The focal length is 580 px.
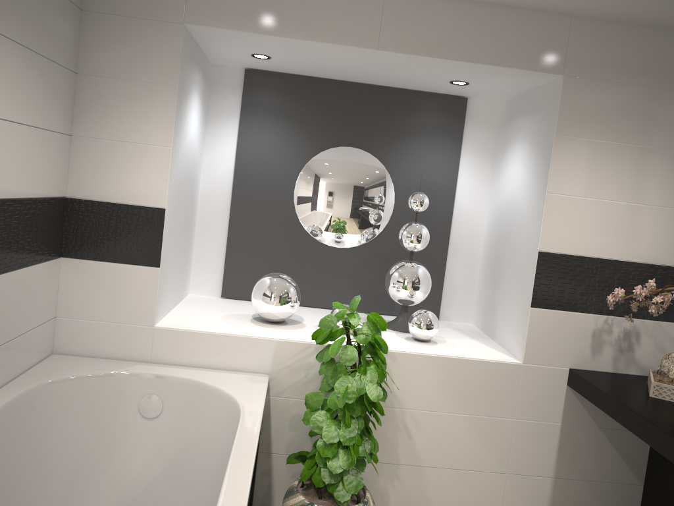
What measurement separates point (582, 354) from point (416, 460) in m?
0.97

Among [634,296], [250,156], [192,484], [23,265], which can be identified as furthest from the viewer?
[250,156]

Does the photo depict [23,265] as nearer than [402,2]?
Yes

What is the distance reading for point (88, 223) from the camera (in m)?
2.68

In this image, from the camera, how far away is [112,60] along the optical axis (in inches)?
104

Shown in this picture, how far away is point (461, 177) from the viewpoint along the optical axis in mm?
3629

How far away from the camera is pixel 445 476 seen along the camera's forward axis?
9.45 feet

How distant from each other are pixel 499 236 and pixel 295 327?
1294 millimetres

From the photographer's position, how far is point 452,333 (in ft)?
11.0

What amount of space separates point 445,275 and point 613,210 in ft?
3.70

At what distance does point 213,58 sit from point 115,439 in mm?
2061

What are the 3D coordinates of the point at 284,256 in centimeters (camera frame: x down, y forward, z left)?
(14, 357, 32)

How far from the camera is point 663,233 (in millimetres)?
2854

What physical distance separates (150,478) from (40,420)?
553mm

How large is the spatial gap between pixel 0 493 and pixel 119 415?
561 millimetres

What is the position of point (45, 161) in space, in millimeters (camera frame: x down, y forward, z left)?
(-301, 2418, 1207)

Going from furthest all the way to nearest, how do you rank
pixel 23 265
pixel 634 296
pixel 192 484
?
pixel 634 296 → pixel 192 484 → pixel 23 265

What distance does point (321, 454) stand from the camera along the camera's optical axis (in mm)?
2451

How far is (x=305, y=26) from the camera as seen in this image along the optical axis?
8.78 ft

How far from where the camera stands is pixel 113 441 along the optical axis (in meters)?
2.56

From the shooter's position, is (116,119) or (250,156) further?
(250,156)

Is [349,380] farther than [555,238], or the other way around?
[555,238]

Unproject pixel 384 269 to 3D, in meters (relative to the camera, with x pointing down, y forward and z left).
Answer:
(0.22, 3.61, -0.29)
